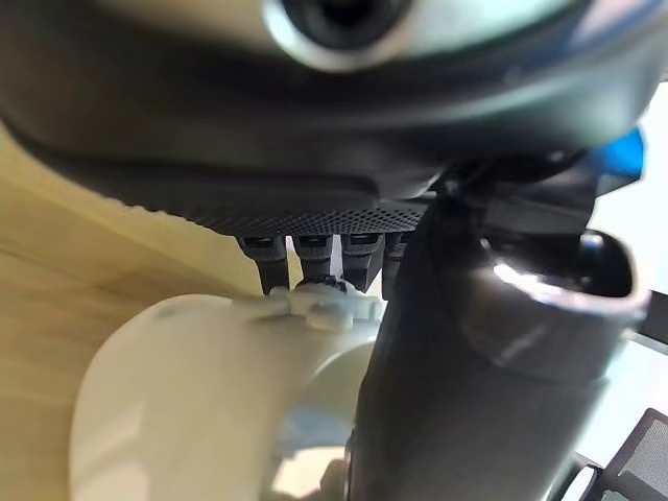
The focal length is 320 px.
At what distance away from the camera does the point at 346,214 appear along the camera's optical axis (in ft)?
0.256

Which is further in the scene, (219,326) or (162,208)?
(219,326)

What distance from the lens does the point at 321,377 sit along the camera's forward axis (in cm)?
12.7

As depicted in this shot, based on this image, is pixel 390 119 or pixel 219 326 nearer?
pixel 390 119

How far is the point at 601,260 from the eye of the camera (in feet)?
0.195

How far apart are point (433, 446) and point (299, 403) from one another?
6.7cm

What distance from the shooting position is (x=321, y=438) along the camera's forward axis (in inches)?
4.54

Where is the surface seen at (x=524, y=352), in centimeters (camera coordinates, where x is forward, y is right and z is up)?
(5.6, 3.1, -1.6)

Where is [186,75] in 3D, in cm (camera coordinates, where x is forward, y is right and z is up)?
(4.4, -2.3, 2.6)

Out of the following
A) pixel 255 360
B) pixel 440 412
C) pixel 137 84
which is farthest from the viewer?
pixel 255 360

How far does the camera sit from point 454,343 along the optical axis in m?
0.061

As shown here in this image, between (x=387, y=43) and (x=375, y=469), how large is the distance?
0.298 ft

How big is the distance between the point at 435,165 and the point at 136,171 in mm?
51

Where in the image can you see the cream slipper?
(188, 408)

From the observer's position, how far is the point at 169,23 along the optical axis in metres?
0.040

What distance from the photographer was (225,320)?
14.4cm

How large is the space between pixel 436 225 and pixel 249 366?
0.105 m

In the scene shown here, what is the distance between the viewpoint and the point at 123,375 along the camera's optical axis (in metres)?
0.150
